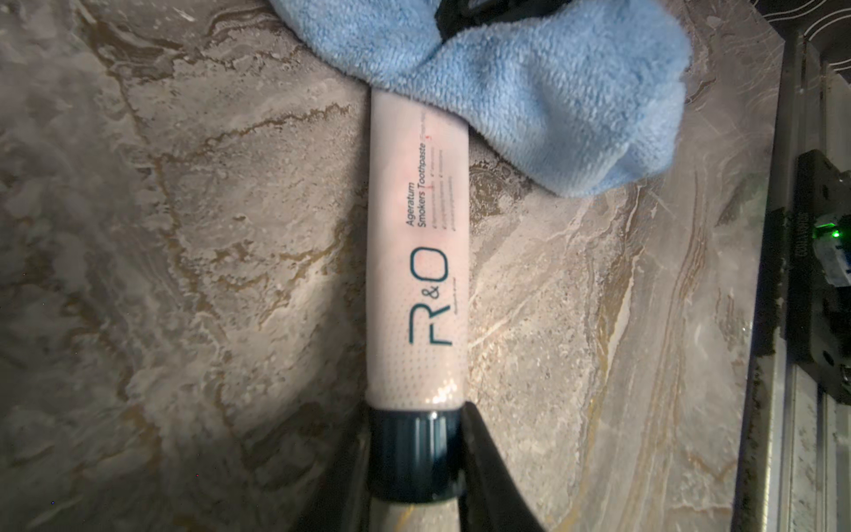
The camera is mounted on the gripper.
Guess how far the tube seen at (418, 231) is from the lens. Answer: ~9.9 centimeters
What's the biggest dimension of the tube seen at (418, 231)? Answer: ~12.2 centimeters
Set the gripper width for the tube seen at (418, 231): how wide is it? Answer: ~3.3 centimeters
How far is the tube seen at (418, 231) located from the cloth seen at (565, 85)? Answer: ~7.7 centimeters
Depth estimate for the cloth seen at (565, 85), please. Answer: ~11.2 centimeters
